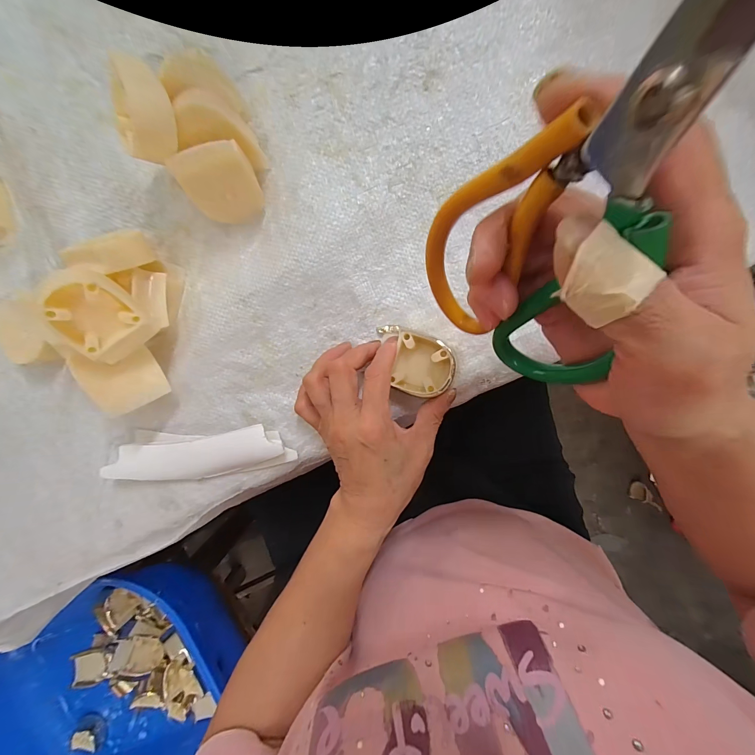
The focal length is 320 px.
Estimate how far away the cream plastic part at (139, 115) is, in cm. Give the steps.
Opposite edges: (133, 56), (153, 163)
Real span ≈ 6.8 cm
Span in the image = sqrt((153 - 133)^2 + (163 - 56)^2) = 109 px
Depth = focal length * real span / span in the image = 320 * 6.8 / 109 = 20.0 cm
